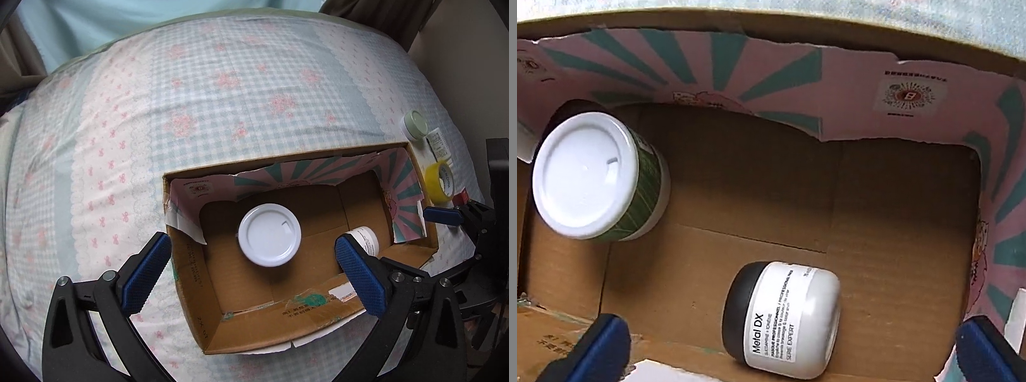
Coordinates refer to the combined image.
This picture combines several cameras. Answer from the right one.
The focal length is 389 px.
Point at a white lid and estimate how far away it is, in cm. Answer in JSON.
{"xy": [597, 177], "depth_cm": 18.2}
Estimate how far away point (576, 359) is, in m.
0.08
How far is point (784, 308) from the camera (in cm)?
16.3
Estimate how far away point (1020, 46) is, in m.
0.21
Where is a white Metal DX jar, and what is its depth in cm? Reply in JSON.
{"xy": [784, 321], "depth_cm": 16.2}
